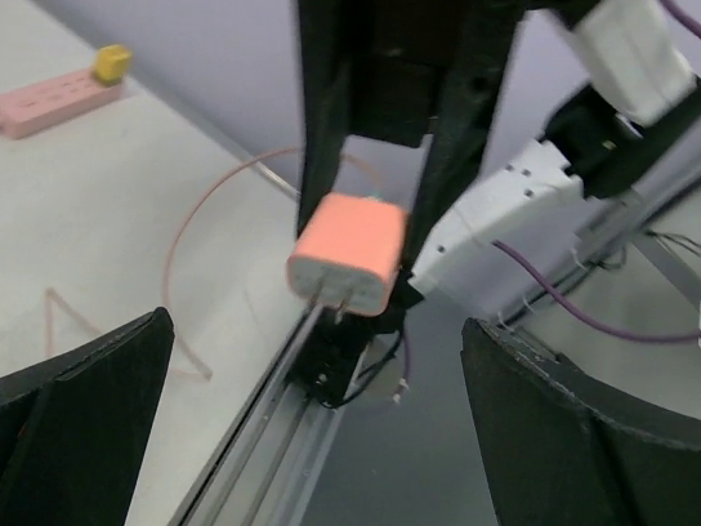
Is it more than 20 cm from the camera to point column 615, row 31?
Yep.

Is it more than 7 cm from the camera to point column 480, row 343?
Yep.

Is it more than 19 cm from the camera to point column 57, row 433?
Nope.

